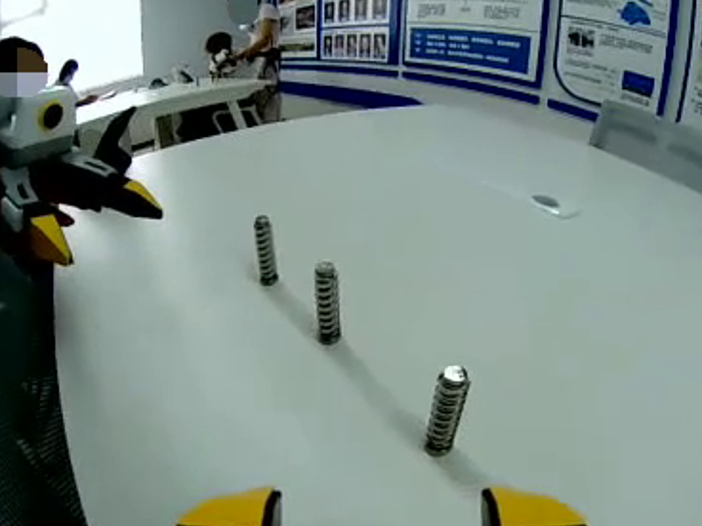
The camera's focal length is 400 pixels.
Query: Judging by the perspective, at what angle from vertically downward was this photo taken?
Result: about 59 degrees
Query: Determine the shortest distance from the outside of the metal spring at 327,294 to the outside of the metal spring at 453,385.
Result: about 9.8 centimeters
